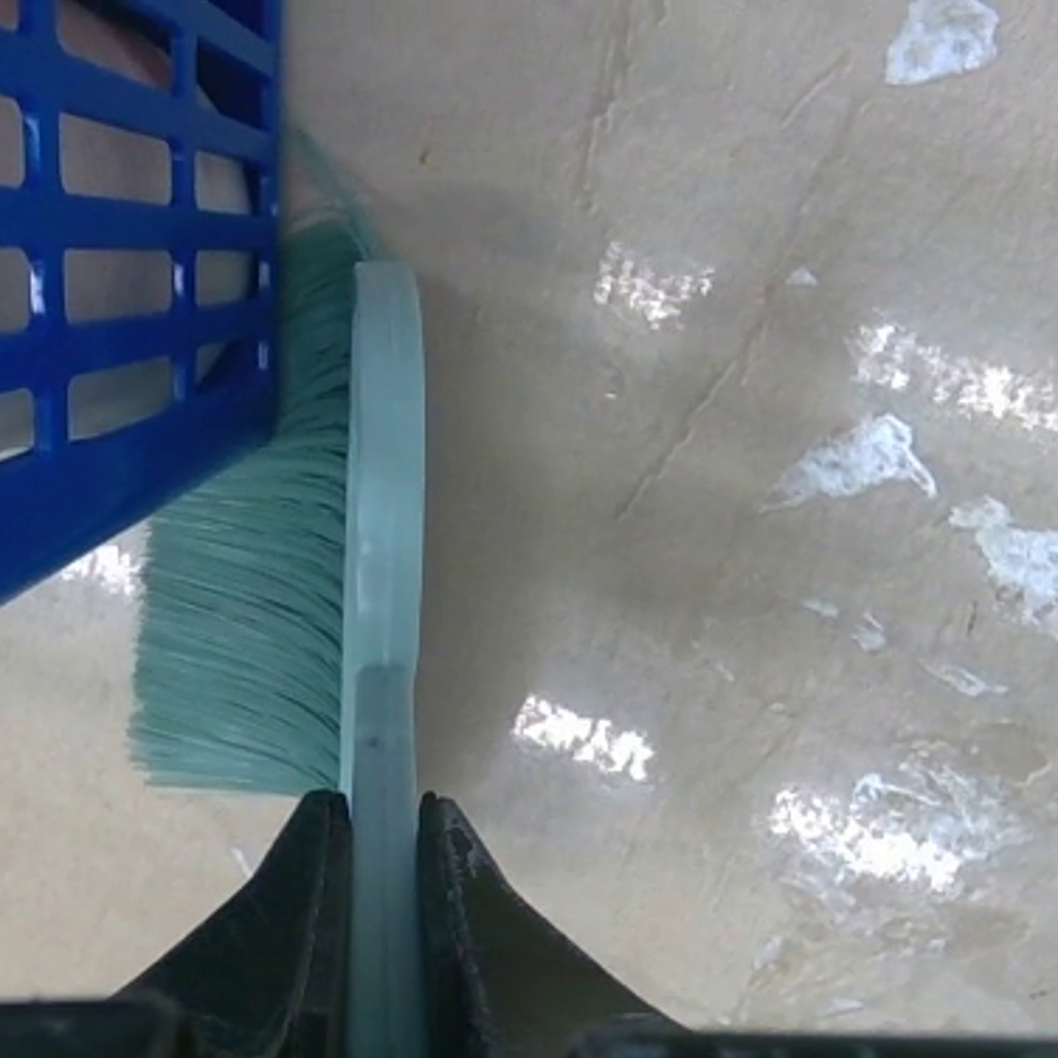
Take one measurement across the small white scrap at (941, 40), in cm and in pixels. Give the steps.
Actual size ≈ 1.5 cm
Opposite edges: (896, 40), (994, 40)
Apparent size = 994 − 896 = 98 px
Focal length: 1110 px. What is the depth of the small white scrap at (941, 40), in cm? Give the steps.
Distance = focal length × actual size ÷ apparent size = 1110 × 1.5 ÷ 98 = 17.0 cm
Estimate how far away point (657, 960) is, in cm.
24.3
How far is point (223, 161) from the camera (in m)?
0.19
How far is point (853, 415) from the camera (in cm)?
20.0
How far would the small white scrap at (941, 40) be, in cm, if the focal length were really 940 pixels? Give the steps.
Distance = focal length × actual size ÷ apparent size = 940 × 1.5 ÷ 98 = 14.4 cm
